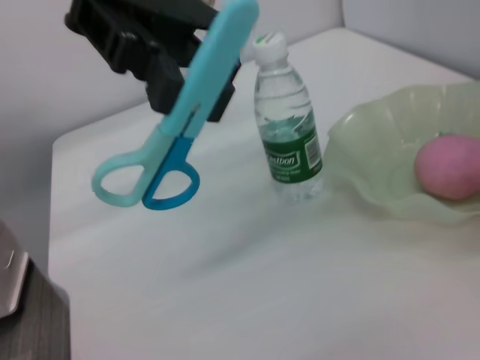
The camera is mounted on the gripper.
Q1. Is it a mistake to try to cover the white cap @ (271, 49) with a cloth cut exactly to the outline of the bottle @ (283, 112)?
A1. no

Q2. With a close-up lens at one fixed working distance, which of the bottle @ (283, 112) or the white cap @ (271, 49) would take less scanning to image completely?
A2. the white cap

